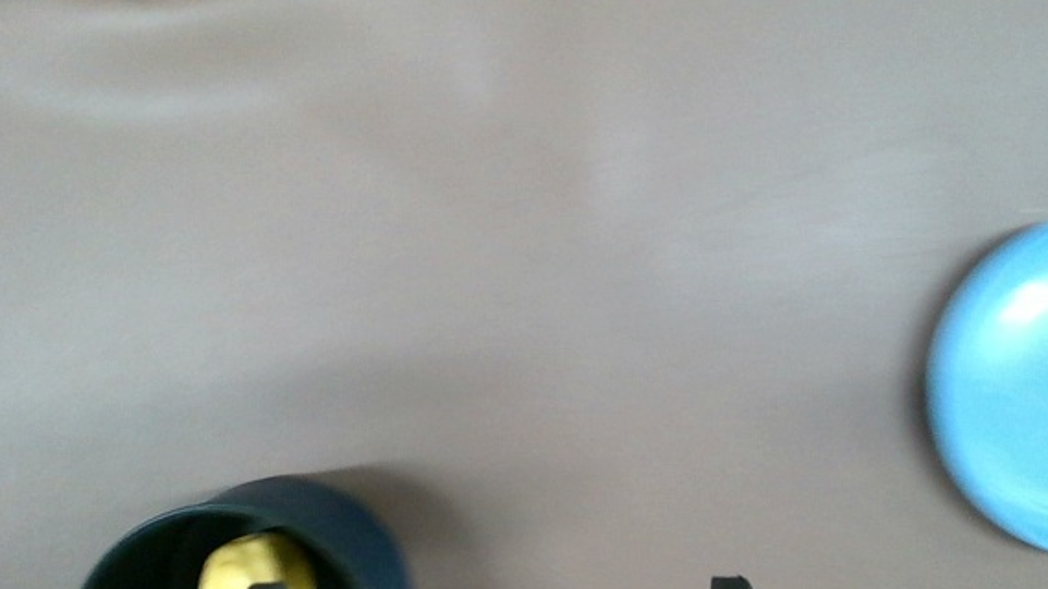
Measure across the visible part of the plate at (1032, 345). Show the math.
True span ≈ 18.0 cm
Edge pixels: (1029, 230), (1029, 542)
Span in the image = 542 - 230 = 312 px
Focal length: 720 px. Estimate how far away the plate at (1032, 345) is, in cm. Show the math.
Depth = focal length · true span / span in the image = 720 · 18.0 / 312 = 41.5 cm
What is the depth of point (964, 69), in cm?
41.5
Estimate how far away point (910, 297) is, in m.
0.423
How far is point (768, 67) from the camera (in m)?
0.421
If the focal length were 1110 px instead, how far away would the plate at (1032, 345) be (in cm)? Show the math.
Depth = focal length · true span / span in the image = 1110 · 18.0 / 312 = 64.0 cm
